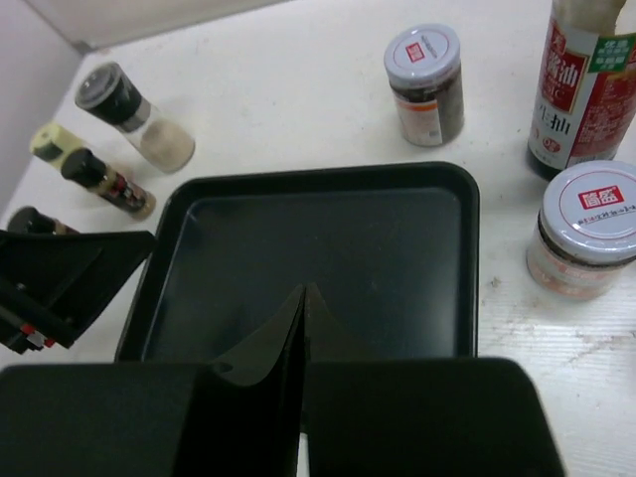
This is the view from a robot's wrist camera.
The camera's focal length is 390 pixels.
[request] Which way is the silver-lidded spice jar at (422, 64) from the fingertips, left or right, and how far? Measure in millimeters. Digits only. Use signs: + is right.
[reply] 89
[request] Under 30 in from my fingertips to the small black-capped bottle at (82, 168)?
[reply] yes
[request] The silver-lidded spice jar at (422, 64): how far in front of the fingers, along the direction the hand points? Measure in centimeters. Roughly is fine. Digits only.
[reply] 23
